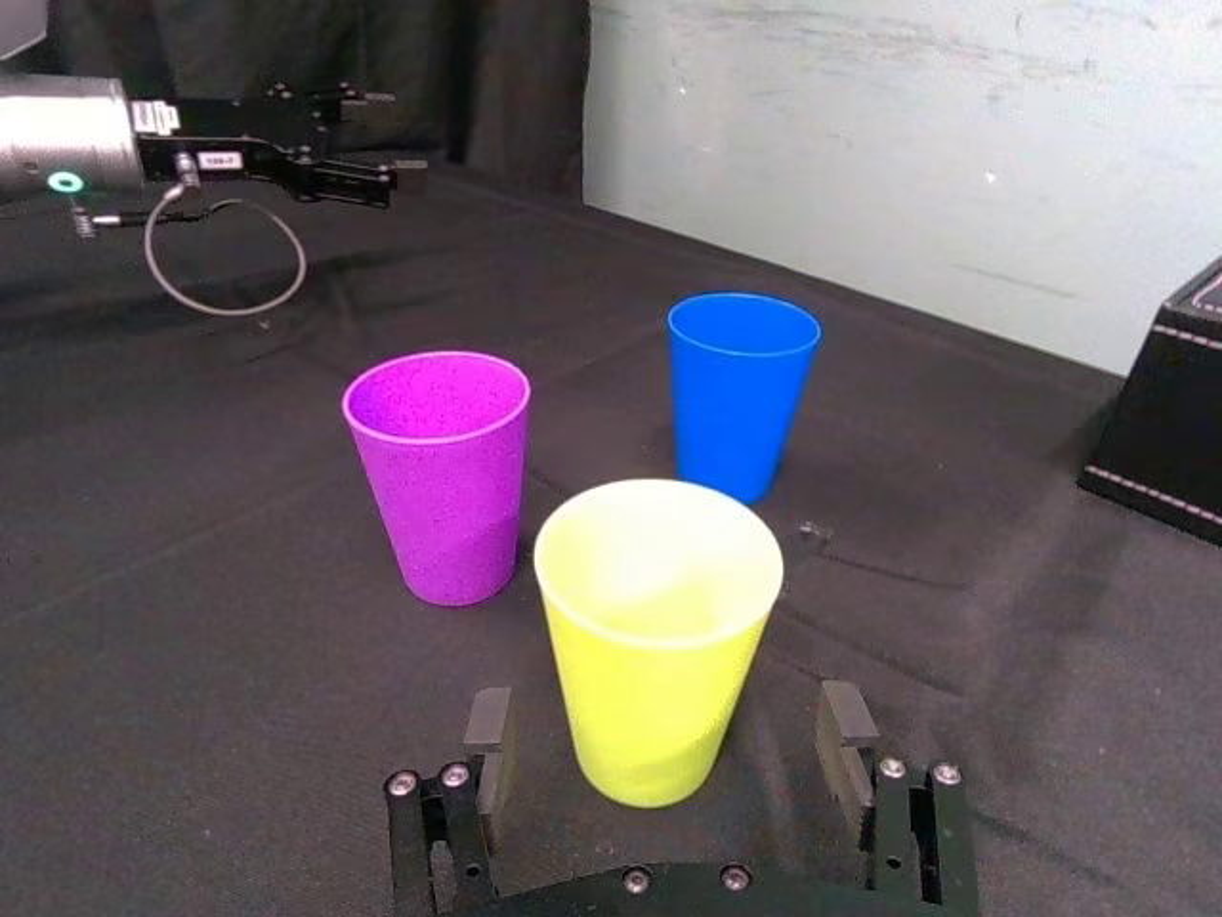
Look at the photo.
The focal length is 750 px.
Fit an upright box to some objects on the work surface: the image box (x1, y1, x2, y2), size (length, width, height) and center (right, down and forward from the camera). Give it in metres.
- yellow cup: [535, 480, 783, 808], [0.062, 0.061, 0.084], [0.011, 0.058, 0.214] m

